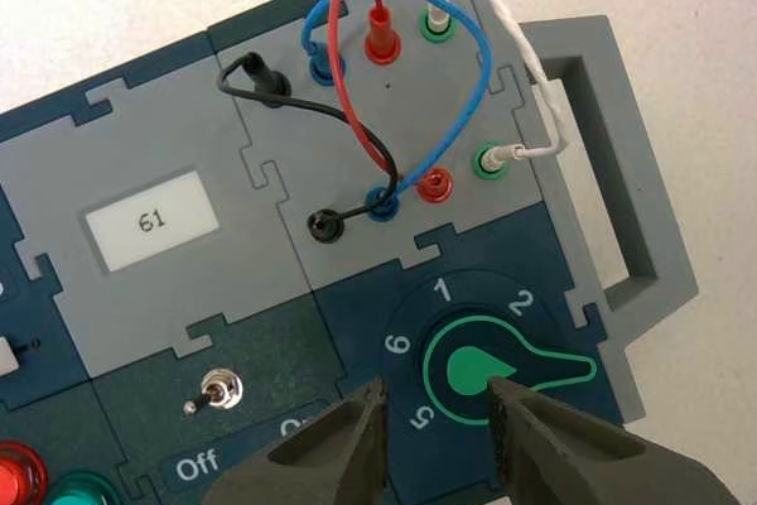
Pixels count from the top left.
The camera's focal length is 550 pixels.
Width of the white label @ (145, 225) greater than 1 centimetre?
Yes
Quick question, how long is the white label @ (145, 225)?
4.9 centimetres
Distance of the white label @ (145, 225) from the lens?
21.7 centimetres
